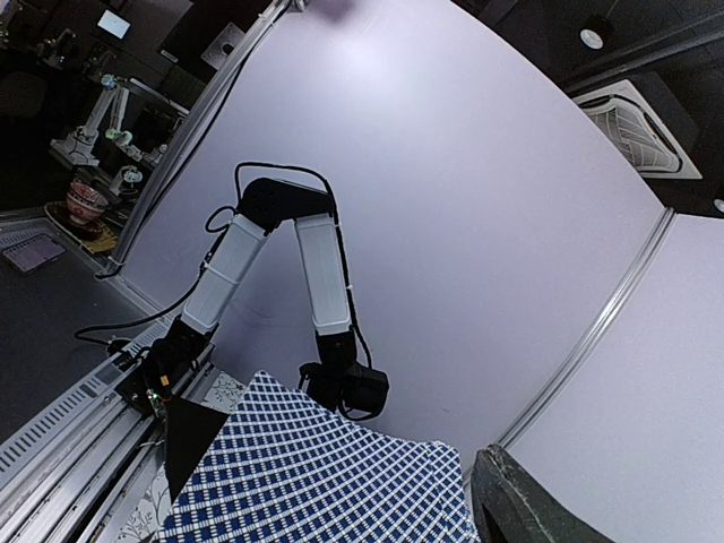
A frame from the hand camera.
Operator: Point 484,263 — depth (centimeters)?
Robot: approx. 80 centimeters
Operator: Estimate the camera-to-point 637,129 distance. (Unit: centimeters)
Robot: approx. 221 centimeters
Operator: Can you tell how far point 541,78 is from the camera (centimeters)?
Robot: approx. 72 centimeters
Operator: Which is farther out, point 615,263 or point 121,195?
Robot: point 121,195
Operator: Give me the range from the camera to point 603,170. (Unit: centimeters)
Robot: approx. 77 centimeters
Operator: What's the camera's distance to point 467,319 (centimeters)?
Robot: approx. 82 centimeters
